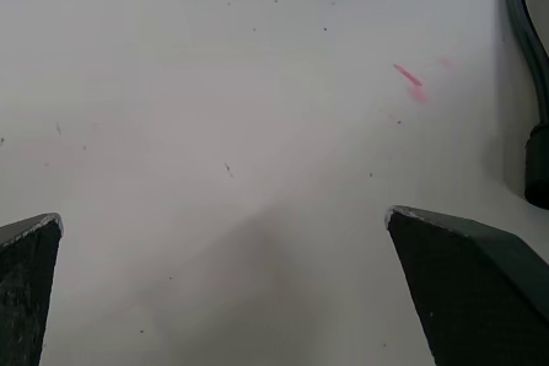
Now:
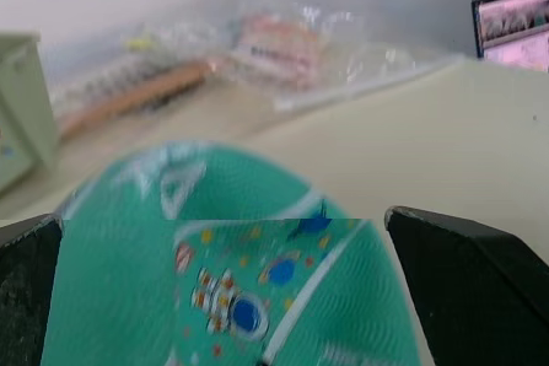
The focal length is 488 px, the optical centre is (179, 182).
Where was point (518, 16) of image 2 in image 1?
out of view
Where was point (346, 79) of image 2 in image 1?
out of view
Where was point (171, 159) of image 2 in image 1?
out of view
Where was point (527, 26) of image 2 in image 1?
out of view
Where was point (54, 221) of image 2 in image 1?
on the gripper
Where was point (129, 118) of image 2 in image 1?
out of view
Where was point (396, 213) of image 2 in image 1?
on the gripper
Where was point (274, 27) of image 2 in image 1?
out of view
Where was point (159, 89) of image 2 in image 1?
out of view
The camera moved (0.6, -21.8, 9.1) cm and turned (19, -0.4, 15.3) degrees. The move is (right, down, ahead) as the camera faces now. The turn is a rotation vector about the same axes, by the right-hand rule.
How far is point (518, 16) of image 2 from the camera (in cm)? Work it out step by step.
Same point in image 1: out of view, so can't triangulate
Estimated depth ≈ 76.8 cm
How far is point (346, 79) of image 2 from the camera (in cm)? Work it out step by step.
Same point in image 1: out of view, so can't triangulate
Estimated depth ≈ 52.5 cm
